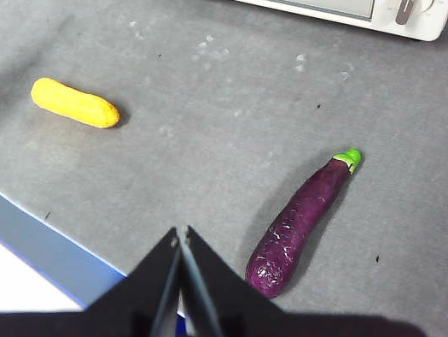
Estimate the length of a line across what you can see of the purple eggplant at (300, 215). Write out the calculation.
Real size ≈ 3.1 cm
Edges: (285, 206), (316, 225)
Size in pixels = √((316 − 285)² + (225 − 206)²) = 36 px
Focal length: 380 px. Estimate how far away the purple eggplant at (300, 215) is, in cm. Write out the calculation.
Depth = focal length × real size / size in pixels = 380 × 3.1 / 36 = 32.7 cm
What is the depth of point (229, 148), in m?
0.423
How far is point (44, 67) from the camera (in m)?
0.561
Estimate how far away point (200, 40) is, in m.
0.499
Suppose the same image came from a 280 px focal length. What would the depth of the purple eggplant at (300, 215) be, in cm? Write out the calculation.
Depth = focal length × real size / size in pixels = 280 × 3.1 / 36 = 24.1 cm
